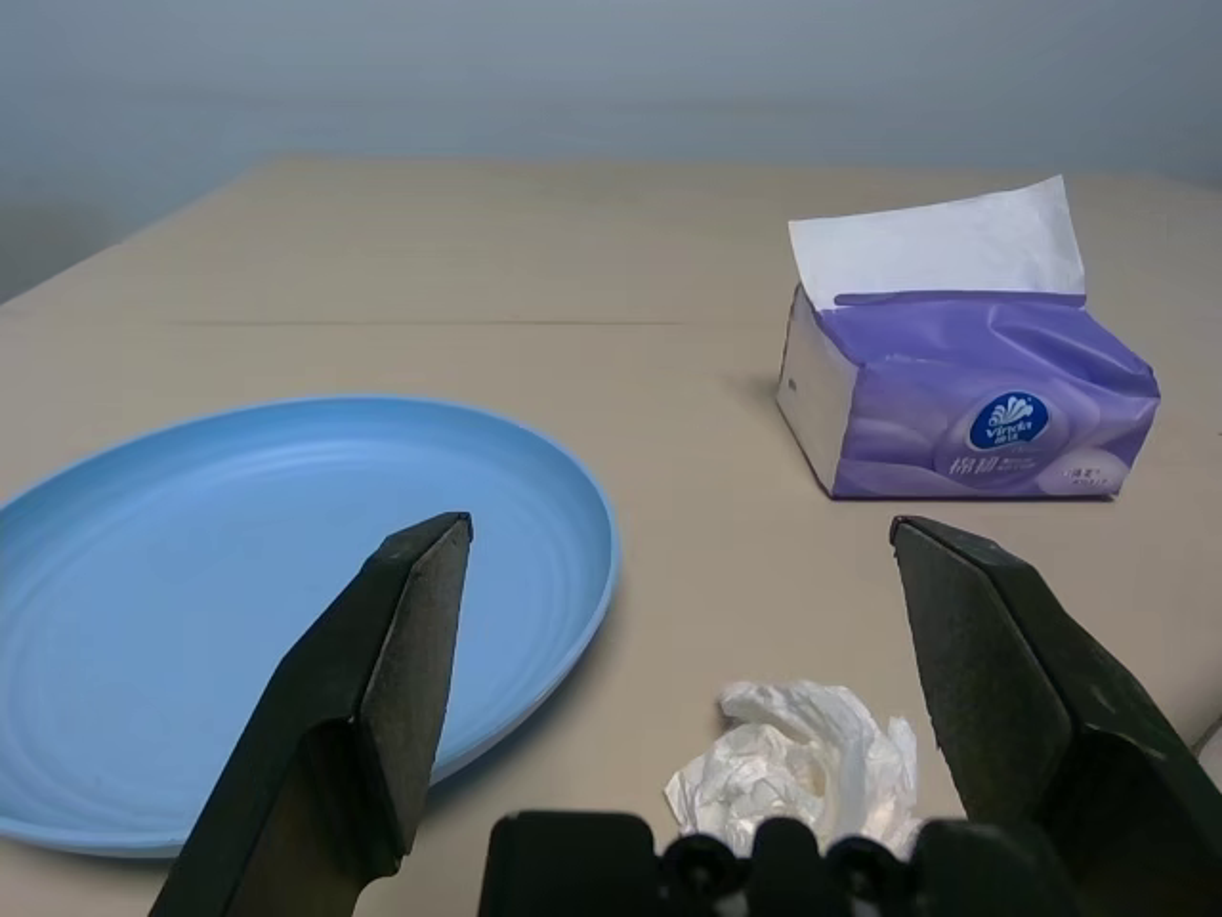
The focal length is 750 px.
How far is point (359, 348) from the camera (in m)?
0.41
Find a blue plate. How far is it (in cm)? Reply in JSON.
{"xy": [172, 562], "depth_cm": 23.5}
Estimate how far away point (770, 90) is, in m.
1.08
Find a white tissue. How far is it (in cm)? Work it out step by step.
Location: (804, 755)
Endpoints: (684, 768), (915, 768)
Size in the image = 915 - 684 = 231 px
Real size ≈ 5.3 cm
Distance = focal length * real size / size in the image = 750 * 5.3 / 231 = 17.2 cm
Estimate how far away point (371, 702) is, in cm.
7.9
